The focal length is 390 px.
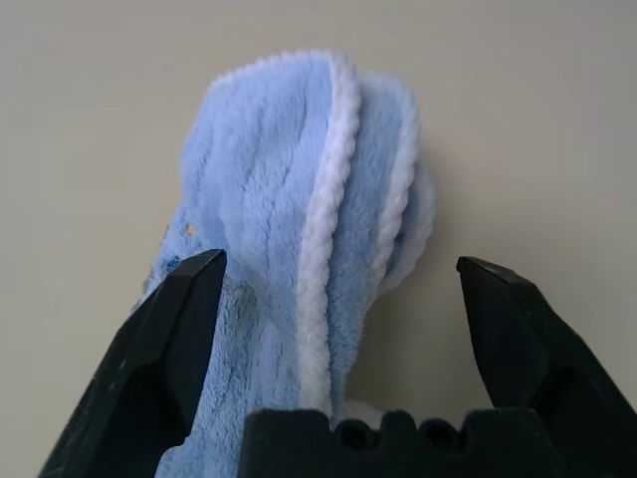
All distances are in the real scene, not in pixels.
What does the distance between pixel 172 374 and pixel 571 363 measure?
0.078 meters

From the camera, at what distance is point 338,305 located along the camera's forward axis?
117 millimetres

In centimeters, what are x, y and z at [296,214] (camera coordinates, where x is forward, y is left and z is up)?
(11.7, 0.5, 0.7)

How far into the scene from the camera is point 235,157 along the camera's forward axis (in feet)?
0.428

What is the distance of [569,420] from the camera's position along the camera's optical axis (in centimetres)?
7.5

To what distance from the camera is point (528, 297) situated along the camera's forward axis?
0.092 meters

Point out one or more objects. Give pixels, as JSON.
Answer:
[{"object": "folded rag", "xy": [300, 199]}]

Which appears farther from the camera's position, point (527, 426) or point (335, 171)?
point (335, 171)

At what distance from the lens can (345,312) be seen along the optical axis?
0.118 meters

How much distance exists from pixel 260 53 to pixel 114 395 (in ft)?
0.659

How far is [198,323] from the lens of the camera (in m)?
0.096

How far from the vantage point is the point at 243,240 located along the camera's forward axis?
4.99 inches

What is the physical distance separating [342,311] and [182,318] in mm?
50

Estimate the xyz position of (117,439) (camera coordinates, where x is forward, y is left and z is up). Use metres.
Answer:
(0.064, 0.032, -0.033)

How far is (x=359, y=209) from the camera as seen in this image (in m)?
0.117

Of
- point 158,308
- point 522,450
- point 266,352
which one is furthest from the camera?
point 266,352

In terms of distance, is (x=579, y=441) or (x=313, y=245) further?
(x=313, y=245)
